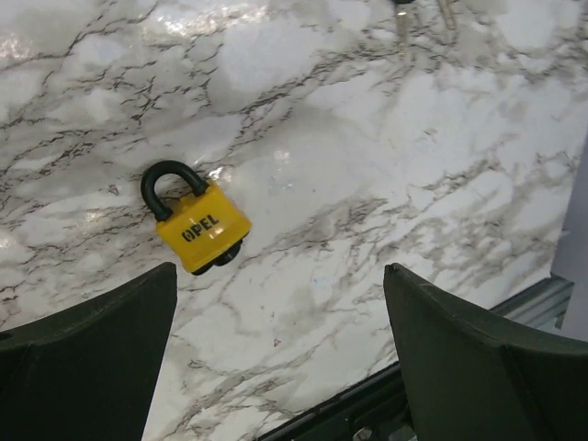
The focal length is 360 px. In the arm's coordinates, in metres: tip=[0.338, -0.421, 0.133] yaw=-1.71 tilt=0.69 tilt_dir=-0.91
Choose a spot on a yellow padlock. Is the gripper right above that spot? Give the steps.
Yellow padlock: pixel (197, 226)
Where the gripper would land: (220, 213)
Error right in the picture ≈ -0.013 m
Error up in the picture ≈ -0.006 m
Picture right, in the arm's axes = (cos(yaw), sin(yaw)) = (cos(-1.71), sin(-1.71)) = (-0.139, -0.990)
Picture up, in the arm's axes = (-sin(yaw), cos(yaw)) = (0.990, -0.139)
Move = error right · picture right + error up · picture up = -0.013 · (-0.139, -0.990) + (-0.006) · (0.990, -0.139) = (-0.004, 0.014) m
New position = tip + move = (0.338, -0.421) + (-0.004, 0.014) = (0.334, -0.407) m
Length of the move = √((-0.004)² + 0.014²) = 0.015 m
Lined up (within 0.02 m)? 0.015 < 0.02, so yes
